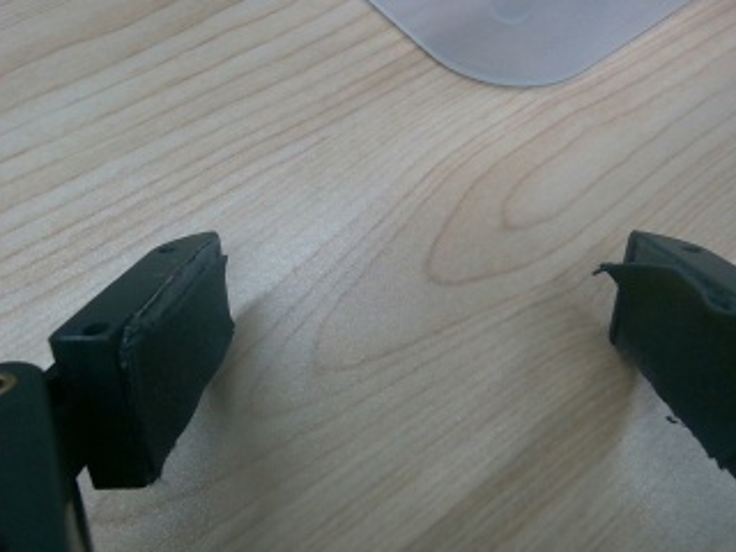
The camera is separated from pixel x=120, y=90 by 0.131 m.
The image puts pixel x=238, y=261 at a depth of 0.110 m.
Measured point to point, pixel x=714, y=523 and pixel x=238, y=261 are 0.105 m apart.
